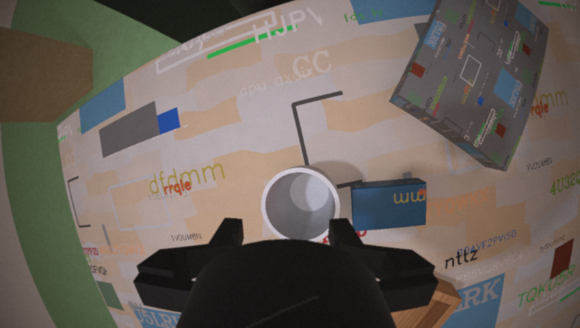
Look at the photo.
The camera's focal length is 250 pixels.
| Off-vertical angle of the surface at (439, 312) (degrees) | 1 deg |
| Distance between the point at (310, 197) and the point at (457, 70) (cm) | 16.1 centimeters |
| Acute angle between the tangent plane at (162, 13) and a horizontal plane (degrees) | 90 deg |
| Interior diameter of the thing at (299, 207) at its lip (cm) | 4.9 centimeters |
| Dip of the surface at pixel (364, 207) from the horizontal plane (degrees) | 0 deg |
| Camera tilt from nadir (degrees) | 13 deg |
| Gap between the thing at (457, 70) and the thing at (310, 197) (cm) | 7.8 centimeters |
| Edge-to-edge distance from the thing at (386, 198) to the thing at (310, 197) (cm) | 1.0 centimeters |
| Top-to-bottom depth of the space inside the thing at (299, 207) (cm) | 5.0 centimeters |
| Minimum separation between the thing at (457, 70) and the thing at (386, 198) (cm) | 4.3 centimeters |
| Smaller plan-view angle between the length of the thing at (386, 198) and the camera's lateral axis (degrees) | 6 deg |
